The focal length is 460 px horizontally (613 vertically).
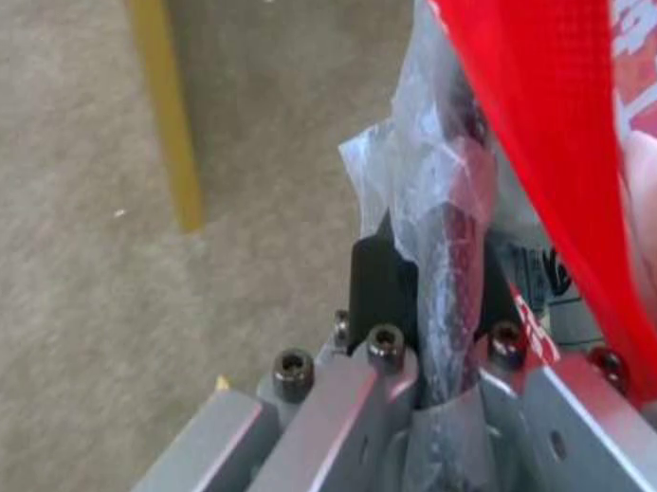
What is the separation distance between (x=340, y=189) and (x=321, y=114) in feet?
0.314

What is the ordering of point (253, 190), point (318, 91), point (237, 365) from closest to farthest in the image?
1. point (237, 365)
2. point (253, 190)
3. point (318, 91)

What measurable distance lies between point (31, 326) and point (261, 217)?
217mm

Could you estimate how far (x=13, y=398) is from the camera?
412 mm

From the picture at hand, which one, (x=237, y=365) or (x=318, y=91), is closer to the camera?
(x=237, y=365)

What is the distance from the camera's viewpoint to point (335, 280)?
0.464 meters

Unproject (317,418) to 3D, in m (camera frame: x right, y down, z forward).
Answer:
(-0.002, 0.022, 0.080)

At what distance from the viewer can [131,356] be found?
16.79 inches

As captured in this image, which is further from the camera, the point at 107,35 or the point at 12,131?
the point at 107,35

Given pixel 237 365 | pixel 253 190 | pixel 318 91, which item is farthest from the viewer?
pixel 318 91

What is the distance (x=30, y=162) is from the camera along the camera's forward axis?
0.533 metres

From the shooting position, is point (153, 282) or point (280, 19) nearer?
point (153, 282)

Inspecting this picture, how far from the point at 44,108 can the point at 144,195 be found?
17.5 cm

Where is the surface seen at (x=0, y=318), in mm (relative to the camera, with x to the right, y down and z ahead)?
(-294, 49, 445)

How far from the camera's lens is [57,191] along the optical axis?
51.3 centimetres

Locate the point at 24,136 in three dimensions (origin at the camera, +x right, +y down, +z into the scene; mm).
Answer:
(-341, -93, 551)

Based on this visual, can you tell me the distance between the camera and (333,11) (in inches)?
26.76

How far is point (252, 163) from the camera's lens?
0.533 metres

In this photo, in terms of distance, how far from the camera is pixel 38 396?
0.413m

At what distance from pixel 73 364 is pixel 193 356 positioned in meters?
0.102

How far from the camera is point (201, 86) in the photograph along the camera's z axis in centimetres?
59.0

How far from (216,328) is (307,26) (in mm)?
375
